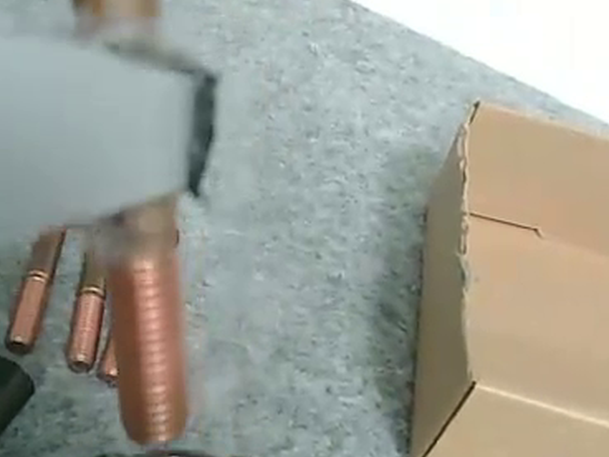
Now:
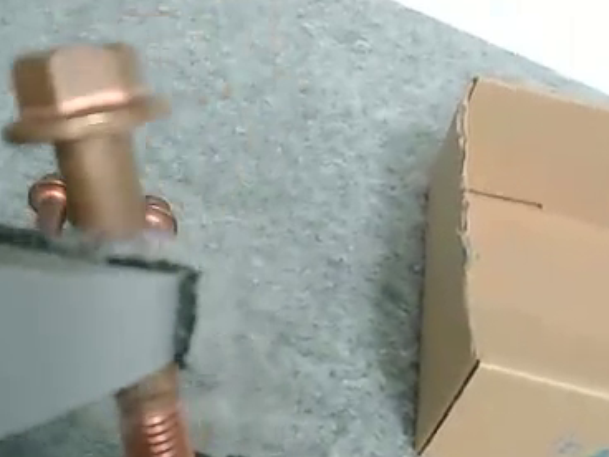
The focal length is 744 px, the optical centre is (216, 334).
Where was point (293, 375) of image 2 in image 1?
[290, 390]
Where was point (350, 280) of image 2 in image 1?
[348, 297]
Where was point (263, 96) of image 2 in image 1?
[268, 112]
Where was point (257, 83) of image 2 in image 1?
[261, 99]
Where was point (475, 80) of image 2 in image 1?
[477, 104]
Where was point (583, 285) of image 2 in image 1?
[577, 311]
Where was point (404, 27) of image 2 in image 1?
[408, 49]
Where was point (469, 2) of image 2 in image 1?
[472, 27]
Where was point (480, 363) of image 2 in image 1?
[476, 384]
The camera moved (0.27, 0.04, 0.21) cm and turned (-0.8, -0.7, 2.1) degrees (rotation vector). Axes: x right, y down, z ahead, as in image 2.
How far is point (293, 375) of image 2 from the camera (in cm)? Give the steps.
Same point in image 1: (290, 390)
Lens distortion: small
Corrected for the turn = (290, 390) rotated by (0.8, 0.7, -2.1) degrees = (301, 377)
Parallax in x = 301 - 293 = 8 px, too small to triangulate
Estimated depth ~ 25.1 cm
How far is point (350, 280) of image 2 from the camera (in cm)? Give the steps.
Same point in image 1: (348, 297)
Lens distortion: small
Corrected for the turn = (348, 297) rotated by (0.8, 0.7, -2.1) degrees = (356, 281)
Parallax in x = 356 - 350 = 6 px, too small to triangulate
Estimated depth ~ 28.5 cm
